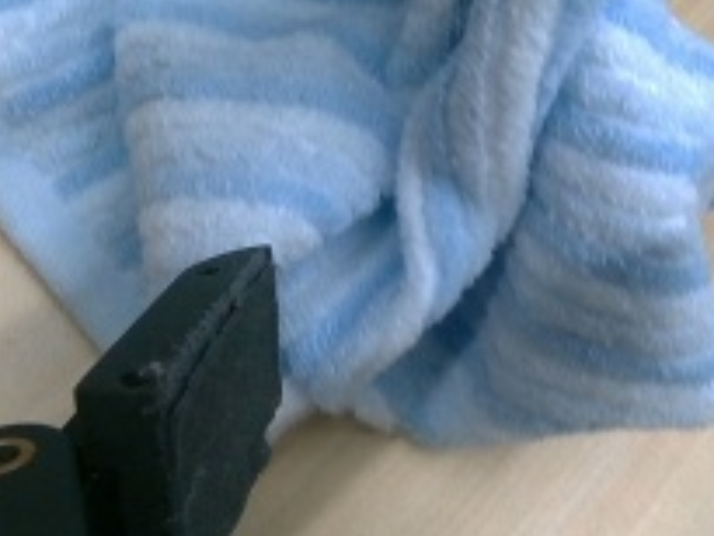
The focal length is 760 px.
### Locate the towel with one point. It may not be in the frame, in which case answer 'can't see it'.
(412,130)

